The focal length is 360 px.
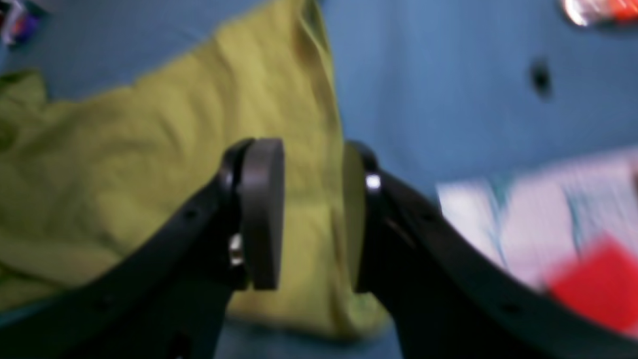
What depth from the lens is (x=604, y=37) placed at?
0.189m

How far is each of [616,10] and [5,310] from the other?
0.559m

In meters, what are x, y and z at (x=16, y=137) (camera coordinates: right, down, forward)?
(-0.387, -0.054, 0.443)

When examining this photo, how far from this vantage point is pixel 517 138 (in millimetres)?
195

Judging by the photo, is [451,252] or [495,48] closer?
[451,252]

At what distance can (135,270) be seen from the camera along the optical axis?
64 mm

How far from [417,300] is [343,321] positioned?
14.6cm

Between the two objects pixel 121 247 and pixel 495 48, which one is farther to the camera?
pixel 121 247

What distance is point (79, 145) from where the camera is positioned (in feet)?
1.261

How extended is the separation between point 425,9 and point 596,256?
6.91 inches

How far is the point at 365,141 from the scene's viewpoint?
236 mm

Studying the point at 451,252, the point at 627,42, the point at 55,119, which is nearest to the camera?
the point at 451,252

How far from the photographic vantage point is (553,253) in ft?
0.572

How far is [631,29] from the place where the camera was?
0.605 ft

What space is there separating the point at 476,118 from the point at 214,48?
0.792ft

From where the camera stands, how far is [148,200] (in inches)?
12.38

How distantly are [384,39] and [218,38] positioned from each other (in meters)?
0.166

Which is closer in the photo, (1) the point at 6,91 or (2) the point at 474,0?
(2) the point at 474,0

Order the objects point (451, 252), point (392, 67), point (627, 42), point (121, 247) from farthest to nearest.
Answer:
point (121, 247), point (392, 67), point (627, 42), point (451, 252)

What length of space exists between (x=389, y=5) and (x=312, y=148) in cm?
11.6

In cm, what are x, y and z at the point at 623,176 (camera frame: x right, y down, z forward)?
(14.2, -0.1, 16.9)

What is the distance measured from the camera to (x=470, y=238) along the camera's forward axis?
191mm

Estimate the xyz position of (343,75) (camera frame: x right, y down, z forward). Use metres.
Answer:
(0.017, -0.075, 0.257)
